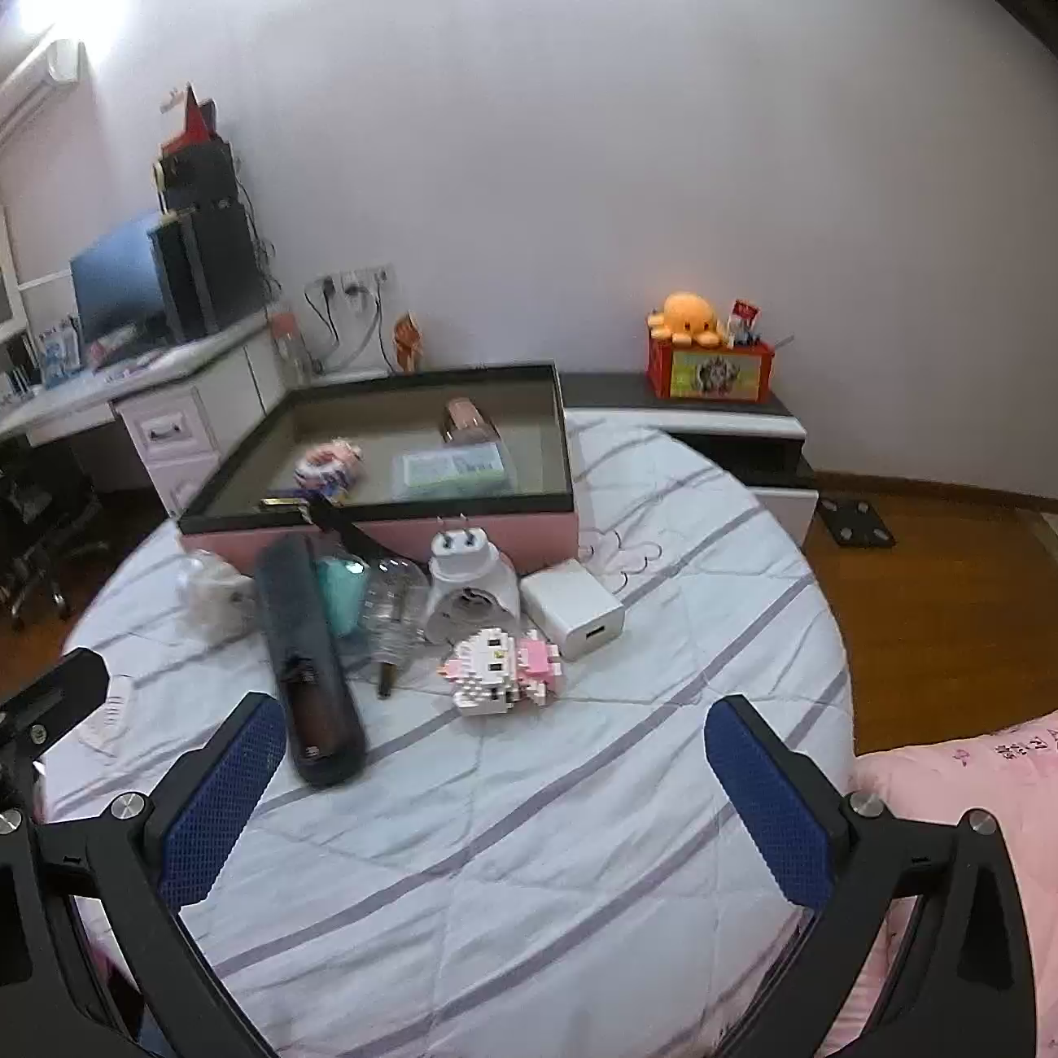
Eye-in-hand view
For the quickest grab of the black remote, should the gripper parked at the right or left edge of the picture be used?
left
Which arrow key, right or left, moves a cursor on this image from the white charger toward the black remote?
left
